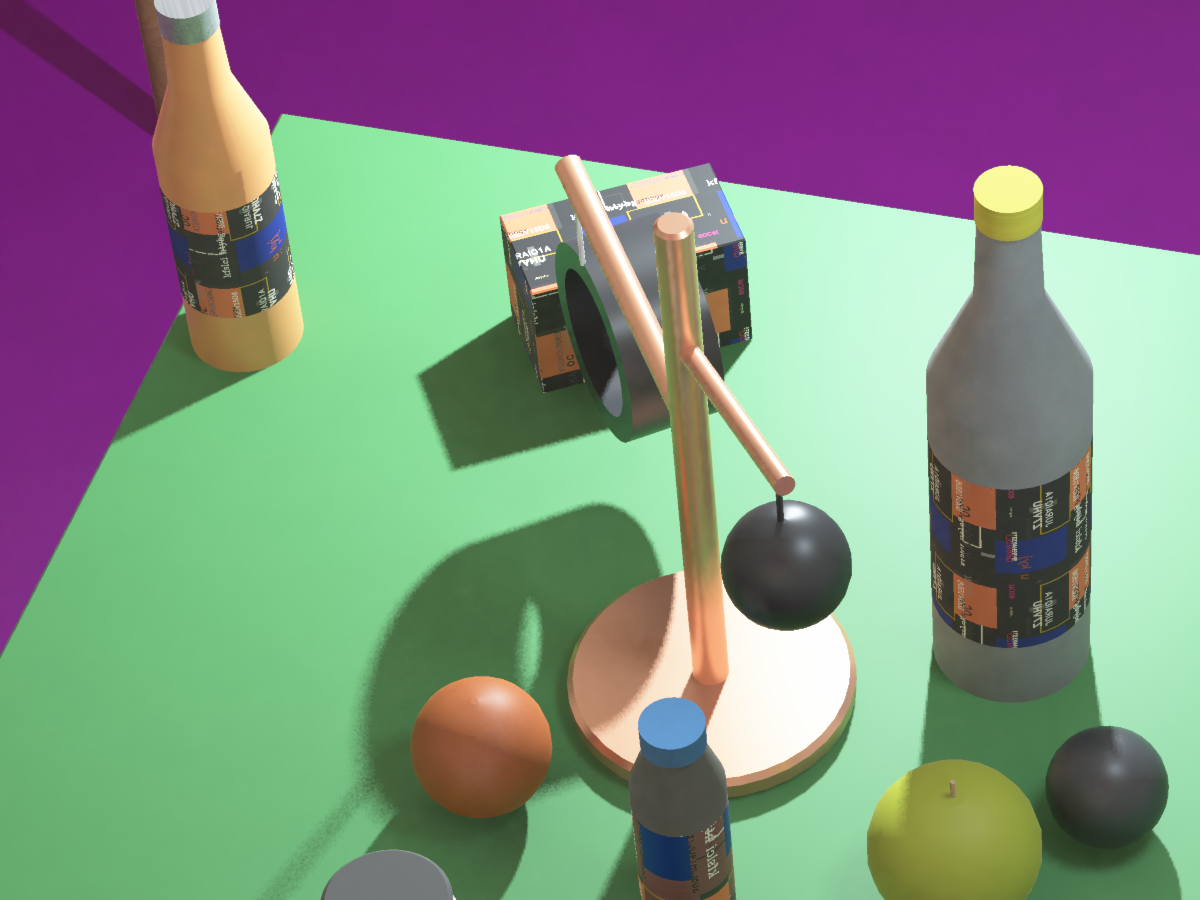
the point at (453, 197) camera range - 7.6ft.
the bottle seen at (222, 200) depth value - 7.1ft.
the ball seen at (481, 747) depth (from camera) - 6.5ft.
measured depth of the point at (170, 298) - 10.6ft.
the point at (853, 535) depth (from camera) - 7.0ft.
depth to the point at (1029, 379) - 6.3ft.
